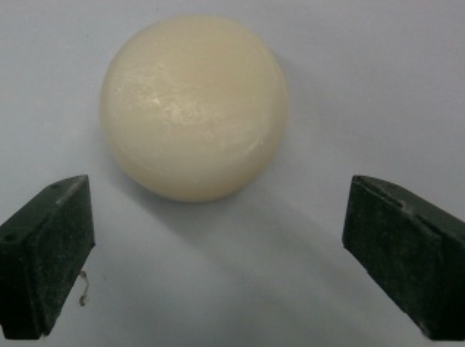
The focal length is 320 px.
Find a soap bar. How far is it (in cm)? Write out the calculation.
Pixel: (195, 107)
Edge pixels: (100, 108), (286, 108)
Span in the image = 286 - 100 = 186 px
Physical span ≈ 6.1 cm
Distance = focal length × physical span / span in the image = 320 × 6.1 / 186 = 10.5 cm
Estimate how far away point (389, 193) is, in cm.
7.9
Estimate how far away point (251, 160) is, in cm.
10.1
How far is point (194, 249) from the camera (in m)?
0.127
